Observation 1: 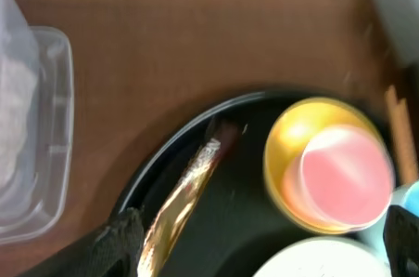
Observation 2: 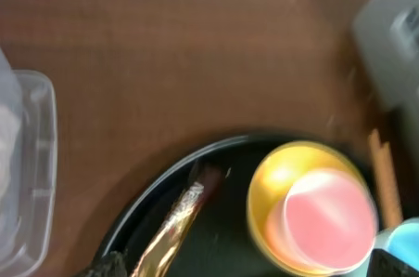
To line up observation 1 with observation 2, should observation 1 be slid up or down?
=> down
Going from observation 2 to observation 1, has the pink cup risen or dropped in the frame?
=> risen
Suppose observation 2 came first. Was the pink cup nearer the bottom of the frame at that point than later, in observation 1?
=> yes
